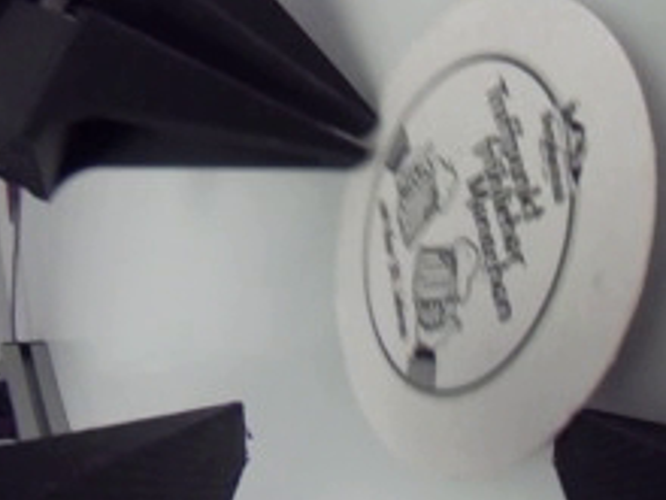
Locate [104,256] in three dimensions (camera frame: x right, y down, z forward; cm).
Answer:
(-13.0, 0.4, 37.8)

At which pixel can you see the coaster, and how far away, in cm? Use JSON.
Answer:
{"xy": [497, 228], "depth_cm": 12.4}

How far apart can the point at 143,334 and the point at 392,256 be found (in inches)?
7.93

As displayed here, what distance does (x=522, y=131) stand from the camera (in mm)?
121

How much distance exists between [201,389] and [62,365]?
266mm

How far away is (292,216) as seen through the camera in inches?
8.11

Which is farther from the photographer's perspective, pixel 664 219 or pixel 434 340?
pixel 434 340

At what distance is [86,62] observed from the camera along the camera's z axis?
131mm

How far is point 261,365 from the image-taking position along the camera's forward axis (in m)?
0.220

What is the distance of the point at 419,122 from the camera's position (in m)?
0.147

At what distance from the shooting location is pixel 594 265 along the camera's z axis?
10.4 centimetres

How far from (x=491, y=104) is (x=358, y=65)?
61 millimetres

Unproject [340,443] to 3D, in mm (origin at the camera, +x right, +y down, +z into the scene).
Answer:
(1, 53, 184)

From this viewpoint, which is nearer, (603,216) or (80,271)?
(603,216)

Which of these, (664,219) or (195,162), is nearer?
(664,219)

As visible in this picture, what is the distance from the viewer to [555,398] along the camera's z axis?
10.8cm

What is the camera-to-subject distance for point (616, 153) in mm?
102

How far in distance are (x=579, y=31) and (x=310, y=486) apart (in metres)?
0.147
